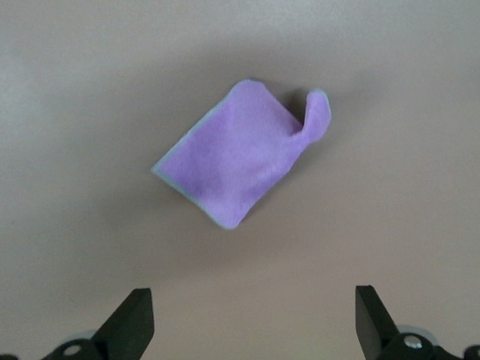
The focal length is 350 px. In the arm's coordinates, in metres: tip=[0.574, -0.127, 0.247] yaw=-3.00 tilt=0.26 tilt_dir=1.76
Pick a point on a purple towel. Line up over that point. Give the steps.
Purple towel: pixel (247, 143)
Going straight down, the gripper lands at: (263, 149)
Gap right in the image: about -0.018 m
Gap up in the image: about 0.001 m
Image right, in the arm's axes = (cos(yaw), sin(yaw)) = (cos(-3.00), sin(-3.00)) = (-0.990, -0.141)
Image up, in the arm's axes = (-sin(yaw), cos(yaw)) = (0.141, -0.990)
Move = gap right * image right + gap up * image up = -0.018 * (-0.990, -0.141) + 0.001 * (0.141, -0.990) = (0.018, 0.002) m
New position = tip + move = (0.574, -0.127) + (0.018, 0.002) = (0.592, -0.125) m
Distance to move = sqrt(0.018^2 + 0.002^2) = 0.018 m
Already lined up (within 0.02 m)? 0.018 < 0.02, so yes
